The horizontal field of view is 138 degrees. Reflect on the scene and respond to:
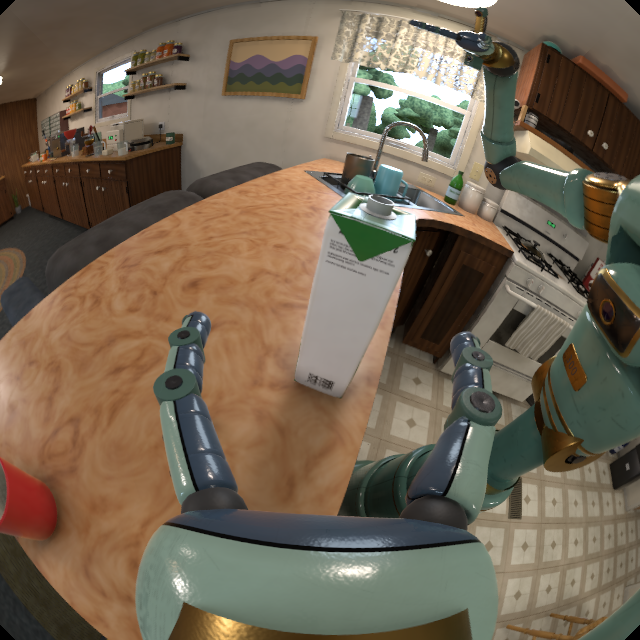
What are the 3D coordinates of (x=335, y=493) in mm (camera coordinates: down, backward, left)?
(182, -239, -16)

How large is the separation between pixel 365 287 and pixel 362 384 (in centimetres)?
17.8

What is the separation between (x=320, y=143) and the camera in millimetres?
1503

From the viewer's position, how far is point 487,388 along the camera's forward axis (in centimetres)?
6.2

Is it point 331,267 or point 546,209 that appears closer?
point 331,267

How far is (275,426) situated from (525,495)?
1745 millimetres

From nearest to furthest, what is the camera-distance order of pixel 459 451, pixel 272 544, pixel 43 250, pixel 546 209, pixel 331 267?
1. pixel 272 544
2. pixel 459 451
3. pixel 331 267
4. pixel 546 209
5. pixel 43 250

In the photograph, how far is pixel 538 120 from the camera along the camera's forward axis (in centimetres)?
79.6

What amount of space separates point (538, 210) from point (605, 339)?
1.657 m

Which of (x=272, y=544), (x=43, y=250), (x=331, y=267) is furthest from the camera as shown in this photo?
(x=43, y=250)

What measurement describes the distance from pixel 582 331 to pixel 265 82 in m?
2.075

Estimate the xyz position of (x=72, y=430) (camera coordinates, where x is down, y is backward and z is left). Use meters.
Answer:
(0.134, -0.203, 0.300)

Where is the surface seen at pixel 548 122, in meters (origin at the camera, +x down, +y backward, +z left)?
(-1.019, -0.729, -1.179)

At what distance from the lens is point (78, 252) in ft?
1.699

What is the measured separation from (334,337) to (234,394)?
0.145 meters

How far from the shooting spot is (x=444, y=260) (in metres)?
1.248

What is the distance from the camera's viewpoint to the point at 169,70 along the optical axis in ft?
4.228

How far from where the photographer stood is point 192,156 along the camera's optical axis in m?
1.813

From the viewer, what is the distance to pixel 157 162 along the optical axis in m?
1.628

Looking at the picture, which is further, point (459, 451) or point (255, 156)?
point (255, 156)

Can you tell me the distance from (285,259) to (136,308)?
30.4cm

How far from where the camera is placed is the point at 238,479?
0.231 meters

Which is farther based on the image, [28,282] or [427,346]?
[427,346]
